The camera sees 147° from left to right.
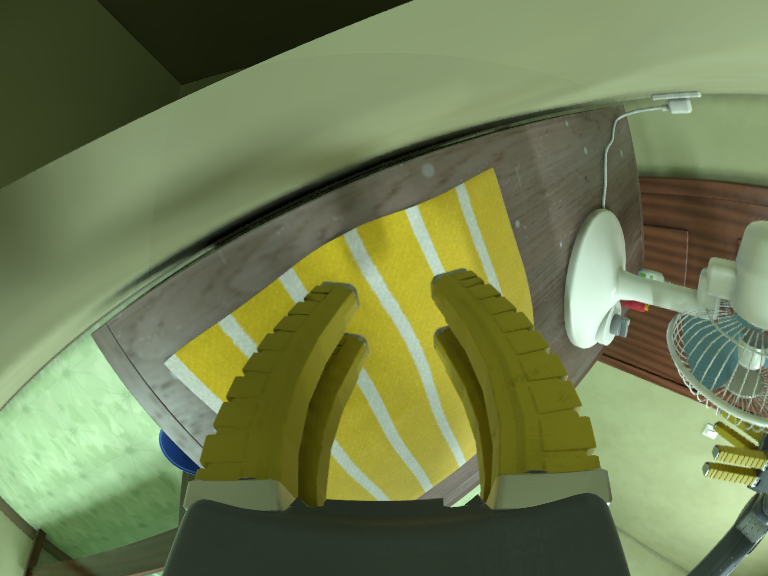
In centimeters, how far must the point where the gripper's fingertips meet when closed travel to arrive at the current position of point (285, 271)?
8.5

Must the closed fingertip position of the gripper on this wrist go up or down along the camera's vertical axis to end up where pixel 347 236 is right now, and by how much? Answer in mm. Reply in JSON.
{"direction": "up", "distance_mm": 50}

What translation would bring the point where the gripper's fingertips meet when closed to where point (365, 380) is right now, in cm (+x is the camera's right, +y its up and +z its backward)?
(-2.1, -5.7, -8.2)

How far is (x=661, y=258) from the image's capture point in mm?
769

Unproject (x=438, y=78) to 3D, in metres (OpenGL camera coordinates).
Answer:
(0.007, 0.028, -0.033)

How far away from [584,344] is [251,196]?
446 mm

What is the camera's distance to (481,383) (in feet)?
0.290

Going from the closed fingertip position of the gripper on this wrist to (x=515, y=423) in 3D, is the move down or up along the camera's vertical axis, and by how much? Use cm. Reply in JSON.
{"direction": "down", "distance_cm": 1.6}

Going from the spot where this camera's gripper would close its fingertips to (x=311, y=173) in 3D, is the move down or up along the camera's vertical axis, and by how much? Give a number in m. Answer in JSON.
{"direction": "up", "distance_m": 0.065}

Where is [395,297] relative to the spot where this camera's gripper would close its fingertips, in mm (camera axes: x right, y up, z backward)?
(2, 9, -79)

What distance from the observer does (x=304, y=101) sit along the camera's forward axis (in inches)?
0.96

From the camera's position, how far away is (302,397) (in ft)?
0.287

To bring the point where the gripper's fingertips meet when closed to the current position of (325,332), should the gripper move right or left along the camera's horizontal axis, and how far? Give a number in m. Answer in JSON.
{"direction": "left", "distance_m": 0.029}

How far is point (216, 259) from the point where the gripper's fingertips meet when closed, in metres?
0.117

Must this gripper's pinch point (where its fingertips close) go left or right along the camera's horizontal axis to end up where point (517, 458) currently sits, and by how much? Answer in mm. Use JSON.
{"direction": "right", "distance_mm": 22}

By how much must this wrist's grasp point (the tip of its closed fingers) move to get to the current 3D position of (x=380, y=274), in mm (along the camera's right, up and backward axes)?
(-9, 26, -69)

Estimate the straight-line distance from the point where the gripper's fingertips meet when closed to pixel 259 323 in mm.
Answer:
96

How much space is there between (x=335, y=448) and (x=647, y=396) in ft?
5.484

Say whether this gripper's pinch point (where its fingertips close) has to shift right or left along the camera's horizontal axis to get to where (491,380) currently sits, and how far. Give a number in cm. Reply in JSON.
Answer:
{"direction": "right", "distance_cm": 2.3}

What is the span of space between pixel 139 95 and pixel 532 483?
23.7cm
